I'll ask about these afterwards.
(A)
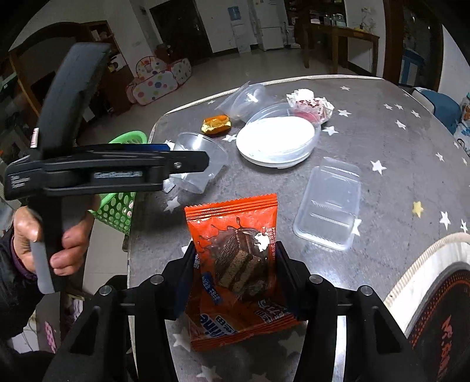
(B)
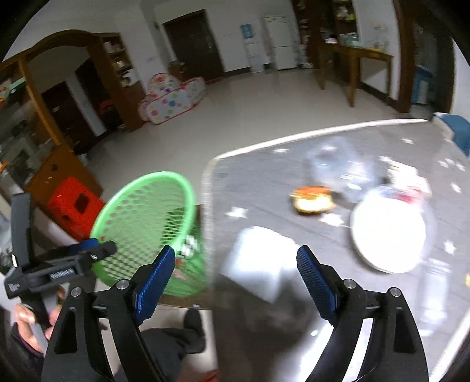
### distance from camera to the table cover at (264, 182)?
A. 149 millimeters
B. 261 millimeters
B

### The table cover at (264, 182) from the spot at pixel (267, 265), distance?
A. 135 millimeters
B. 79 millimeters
A

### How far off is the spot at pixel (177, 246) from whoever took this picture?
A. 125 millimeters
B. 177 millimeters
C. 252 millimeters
C

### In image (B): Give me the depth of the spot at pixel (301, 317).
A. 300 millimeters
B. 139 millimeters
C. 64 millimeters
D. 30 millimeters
B

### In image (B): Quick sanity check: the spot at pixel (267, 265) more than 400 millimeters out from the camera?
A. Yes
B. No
B

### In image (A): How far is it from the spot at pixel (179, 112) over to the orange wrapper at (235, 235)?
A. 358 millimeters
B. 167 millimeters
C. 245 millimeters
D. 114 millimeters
A

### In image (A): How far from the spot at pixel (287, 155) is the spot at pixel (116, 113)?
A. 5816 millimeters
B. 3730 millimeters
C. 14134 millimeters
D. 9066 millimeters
B

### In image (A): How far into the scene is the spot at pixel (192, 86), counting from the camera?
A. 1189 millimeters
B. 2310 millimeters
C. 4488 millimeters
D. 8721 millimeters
B

